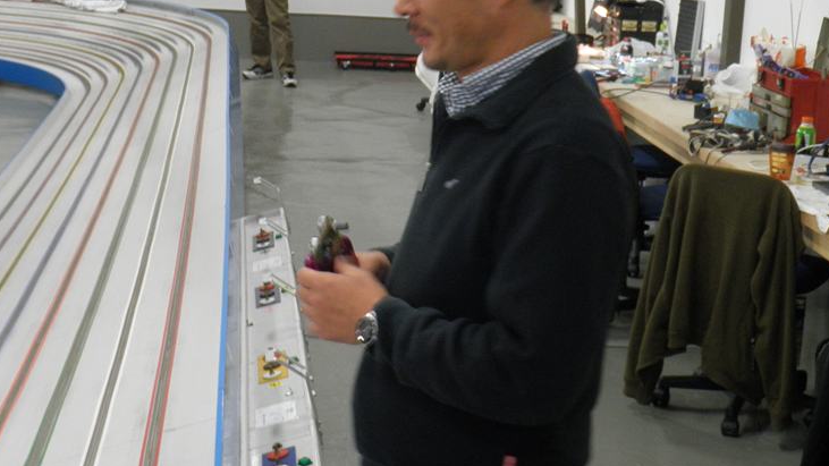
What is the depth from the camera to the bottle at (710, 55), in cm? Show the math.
Edge pixels: (715, 36), (712, 76)
True span parallel to the image plane ≈ 19.6 cm
Apparent span = √((715 − 712)² + (76 − 36)²) = 40 px
Focal length ≈ 1640 px
Depth = focal length × true span ÷ apparent span = 1640 × 19.6 ÷ 40 = 803.6 cm
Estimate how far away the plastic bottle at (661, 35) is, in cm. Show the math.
Edge pixels: (665, 17), (664, 54)
True span parallel to the image plane ≈ 20.3 cm
Apparent span = √((665 − 664)² + (54 − 17)²) = 37 px
Depth = focal length × true span ÷ apparent span = 1640 × 20.3 ÷ 37 = 899.8 cm
